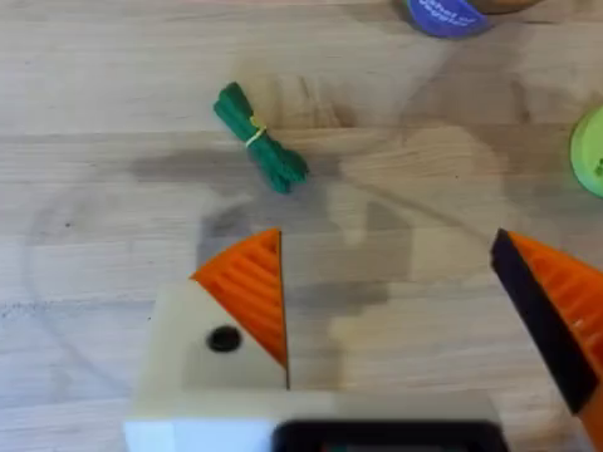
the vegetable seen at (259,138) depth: 37.3 centimetres
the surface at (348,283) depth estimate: 41.5 centimetres
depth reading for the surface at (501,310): 44.1 centimetres
